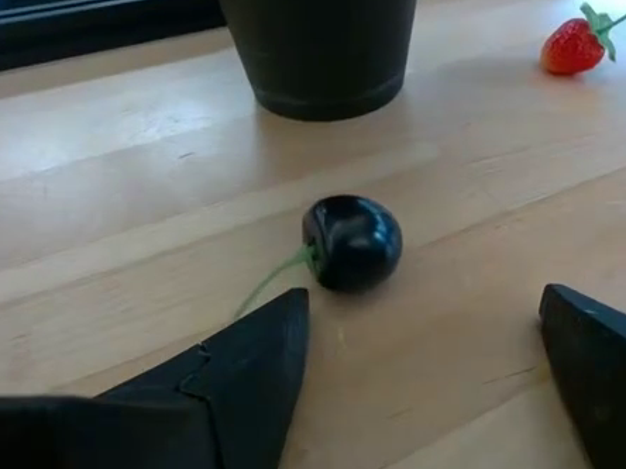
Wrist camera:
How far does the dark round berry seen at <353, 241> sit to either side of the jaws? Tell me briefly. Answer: 15 mm left, roughly.
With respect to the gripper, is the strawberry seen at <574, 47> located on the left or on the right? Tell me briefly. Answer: Looks like right.
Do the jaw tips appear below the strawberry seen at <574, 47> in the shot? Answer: Yes.
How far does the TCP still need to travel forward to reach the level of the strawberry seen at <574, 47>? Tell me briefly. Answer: About 123 mm.
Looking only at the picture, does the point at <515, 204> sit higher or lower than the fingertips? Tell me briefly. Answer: In the picture, the point at <515, 204> appears higher than the fingertips.
